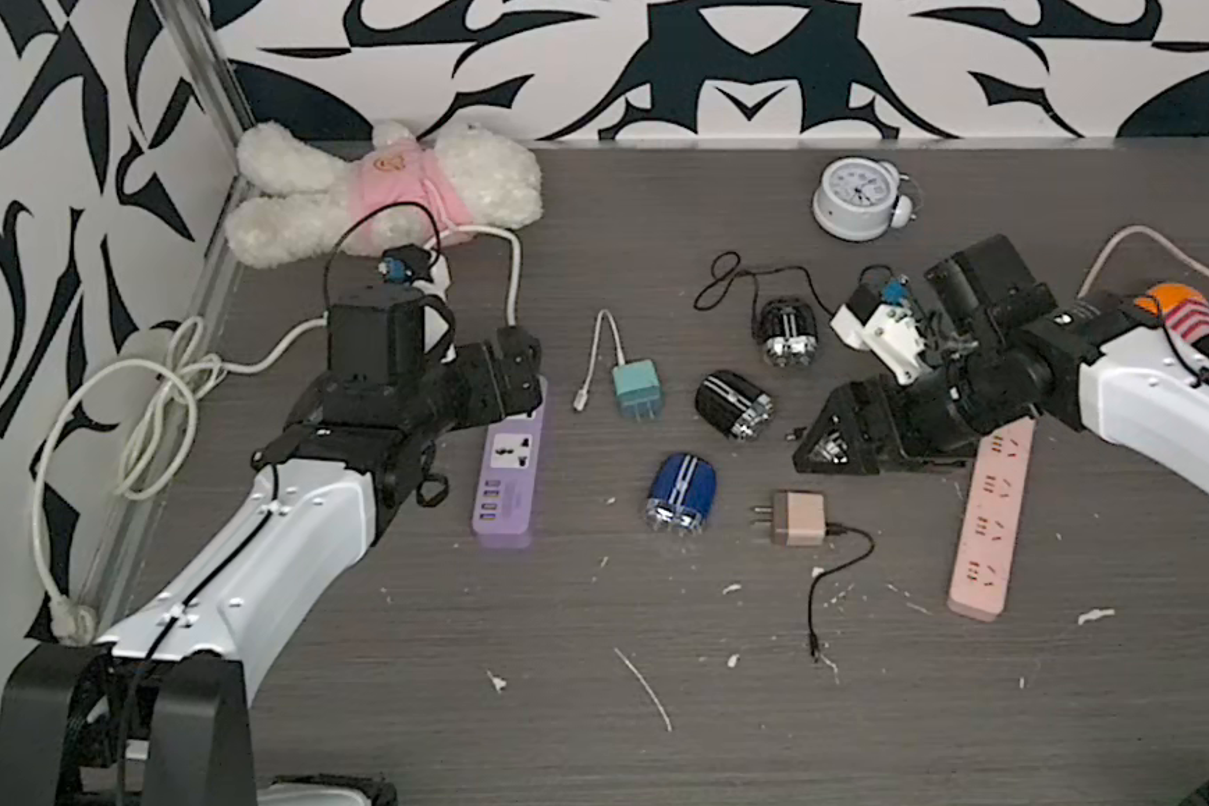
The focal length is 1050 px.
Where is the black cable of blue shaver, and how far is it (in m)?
(835, 526), 0.921 m
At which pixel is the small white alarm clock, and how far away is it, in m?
(856, 199), 1.124 m
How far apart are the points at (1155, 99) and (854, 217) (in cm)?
40.5
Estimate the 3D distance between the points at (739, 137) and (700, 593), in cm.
56.2
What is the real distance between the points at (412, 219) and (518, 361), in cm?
28.7
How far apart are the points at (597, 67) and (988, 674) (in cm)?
72.8
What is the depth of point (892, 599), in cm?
89.6
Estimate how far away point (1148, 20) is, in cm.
114.3
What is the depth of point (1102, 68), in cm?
118.6
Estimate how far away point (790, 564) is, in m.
0.91
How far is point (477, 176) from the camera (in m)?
1.07
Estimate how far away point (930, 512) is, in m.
0.92
